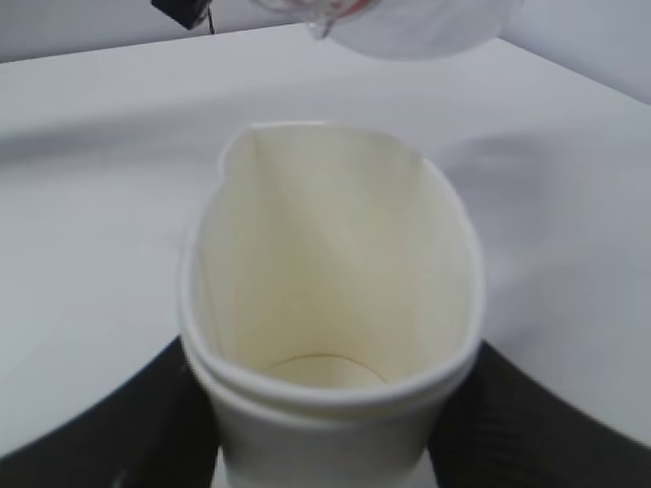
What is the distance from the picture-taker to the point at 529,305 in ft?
0.782

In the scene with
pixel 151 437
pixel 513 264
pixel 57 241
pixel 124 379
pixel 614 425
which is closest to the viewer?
pixel 151 437

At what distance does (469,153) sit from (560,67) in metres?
0.202

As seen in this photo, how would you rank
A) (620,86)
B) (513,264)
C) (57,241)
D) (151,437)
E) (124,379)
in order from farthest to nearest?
1. (620,86)
2. (57,241)
3. (513,264)
4. (124,379)
5. (151,437)

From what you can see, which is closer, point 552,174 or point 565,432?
point 565,432

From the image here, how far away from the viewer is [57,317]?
249mm

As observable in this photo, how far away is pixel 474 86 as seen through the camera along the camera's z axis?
1.534 feet

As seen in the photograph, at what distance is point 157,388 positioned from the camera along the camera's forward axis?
0.081 metres

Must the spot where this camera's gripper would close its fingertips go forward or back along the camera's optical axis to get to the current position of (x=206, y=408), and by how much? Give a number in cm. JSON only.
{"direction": "back", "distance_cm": 2.6}

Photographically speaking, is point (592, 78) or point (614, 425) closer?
point (614, 425)

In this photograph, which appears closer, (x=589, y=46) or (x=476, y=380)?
(x=476, y=380)

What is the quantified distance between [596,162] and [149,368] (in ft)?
1.122

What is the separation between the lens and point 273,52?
58.8 cm

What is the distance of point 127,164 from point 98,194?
0.140ft

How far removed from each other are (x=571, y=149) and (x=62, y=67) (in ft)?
1.797

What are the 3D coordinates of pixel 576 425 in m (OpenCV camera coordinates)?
(0.034, 0.028, 0.070)

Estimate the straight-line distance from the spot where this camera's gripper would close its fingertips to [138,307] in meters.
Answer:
0.162

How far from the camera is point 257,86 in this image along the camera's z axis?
0.498 meters

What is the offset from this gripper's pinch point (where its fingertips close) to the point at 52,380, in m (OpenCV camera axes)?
(-0.118, 0.042, 0.096)

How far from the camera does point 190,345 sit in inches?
3.73

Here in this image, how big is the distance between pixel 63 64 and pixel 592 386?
0.631 metres

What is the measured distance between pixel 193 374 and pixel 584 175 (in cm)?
31.7

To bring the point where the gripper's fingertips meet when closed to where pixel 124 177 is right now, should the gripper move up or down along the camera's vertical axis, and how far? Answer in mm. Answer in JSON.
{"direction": "up", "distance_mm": 60}

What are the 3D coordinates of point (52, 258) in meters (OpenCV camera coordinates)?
(-0.158, 0.019, 0.290)

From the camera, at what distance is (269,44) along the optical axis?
0.617 m

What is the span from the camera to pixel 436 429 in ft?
0.332

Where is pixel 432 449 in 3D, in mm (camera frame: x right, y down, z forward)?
(22, 47, 106)
